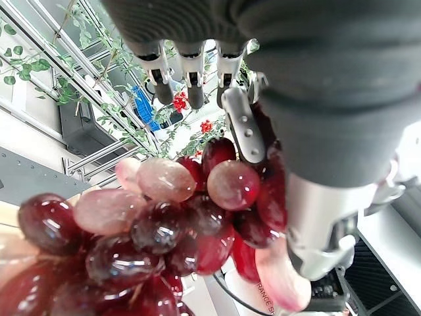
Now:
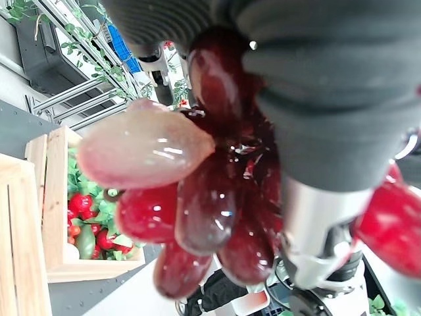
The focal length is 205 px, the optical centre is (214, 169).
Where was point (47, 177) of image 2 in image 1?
hidden
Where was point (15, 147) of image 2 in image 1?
hidden
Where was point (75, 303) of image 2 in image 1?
out of view
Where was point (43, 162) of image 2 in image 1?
hidden
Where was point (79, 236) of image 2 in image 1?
hidden
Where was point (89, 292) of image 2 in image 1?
out of view
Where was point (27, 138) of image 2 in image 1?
hidden
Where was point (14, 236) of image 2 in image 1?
hidden
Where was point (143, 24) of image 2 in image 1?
on the gripper
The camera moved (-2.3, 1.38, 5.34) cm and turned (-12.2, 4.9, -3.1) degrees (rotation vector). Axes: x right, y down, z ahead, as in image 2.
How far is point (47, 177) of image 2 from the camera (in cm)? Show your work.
Same point in image 1: hidden, so can't triangulate
Depth: about 43.1 cm
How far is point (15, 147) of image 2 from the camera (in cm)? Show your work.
Same point in image 1: hidden, so can't triangulate
Depth: about 50.2 cm
